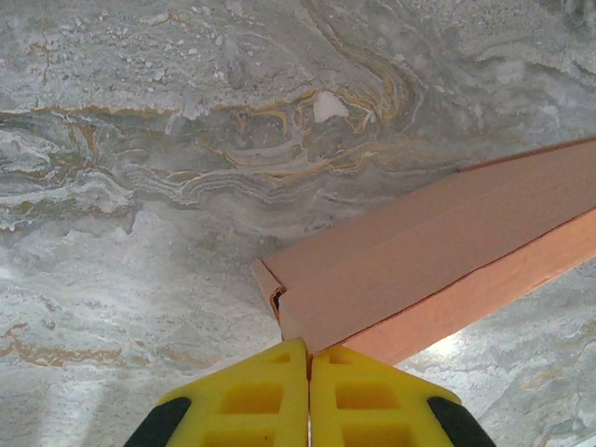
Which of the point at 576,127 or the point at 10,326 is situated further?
the point at 576,127

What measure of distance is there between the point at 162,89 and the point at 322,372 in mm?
181

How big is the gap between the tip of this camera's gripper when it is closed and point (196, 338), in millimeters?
137

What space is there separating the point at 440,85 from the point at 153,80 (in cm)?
17.6

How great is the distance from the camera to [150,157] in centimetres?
19.9

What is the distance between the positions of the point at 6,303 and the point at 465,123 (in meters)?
0.288

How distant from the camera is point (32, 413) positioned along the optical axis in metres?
0.194

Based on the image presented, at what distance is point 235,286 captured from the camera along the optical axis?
214 mm

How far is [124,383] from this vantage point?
0.203m

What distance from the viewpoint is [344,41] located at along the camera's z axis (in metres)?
0.219

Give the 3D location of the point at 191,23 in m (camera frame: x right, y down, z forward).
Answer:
(-0.061, -0.110, 0.199)

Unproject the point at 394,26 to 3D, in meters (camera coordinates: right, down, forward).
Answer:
(0.057, -0.123, 0.226)

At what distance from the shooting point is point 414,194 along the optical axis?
227mm

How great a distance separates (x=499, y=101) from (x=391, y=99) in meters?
0.081

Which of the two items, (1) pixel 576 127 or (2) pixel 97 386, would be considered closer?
(2) pixel 97 386

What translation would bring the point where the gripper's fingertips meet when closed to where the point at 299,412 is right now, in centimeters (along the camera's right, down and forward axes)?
(-0.2, -0.5, -3.4)

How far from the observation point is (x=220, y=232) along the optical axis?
210 millimetres

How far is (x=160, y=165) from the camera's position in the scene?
0.657 feet

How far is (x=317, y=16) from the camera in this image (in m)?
0.214

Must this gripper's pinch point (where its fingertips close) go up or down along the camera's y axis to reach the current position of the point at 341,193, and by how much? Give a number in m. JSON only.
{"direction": "up", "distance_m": 0.054}

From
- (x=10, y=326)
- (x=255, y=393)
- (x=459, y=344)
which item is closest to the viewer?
(x=255, y=393)

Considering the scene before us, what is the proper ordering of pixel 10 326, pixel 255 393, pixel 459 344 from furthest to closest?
pixel 459 344 → pixel 10 326 → pixel 255 393

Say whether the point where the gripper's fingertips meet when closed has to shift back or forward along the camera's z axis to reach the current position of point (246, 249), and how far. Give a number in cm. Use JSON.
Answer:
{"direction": "forward", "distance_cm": 12.1}

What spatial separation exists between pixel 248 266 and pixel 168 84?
111 mm

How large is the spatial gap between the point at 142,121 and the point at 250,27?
8.1 centimetres

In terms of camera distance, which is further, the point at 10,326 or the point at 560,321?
the point at 560,321

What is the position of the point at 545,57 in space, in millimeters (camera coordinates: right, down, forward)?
(170, -117, 253)
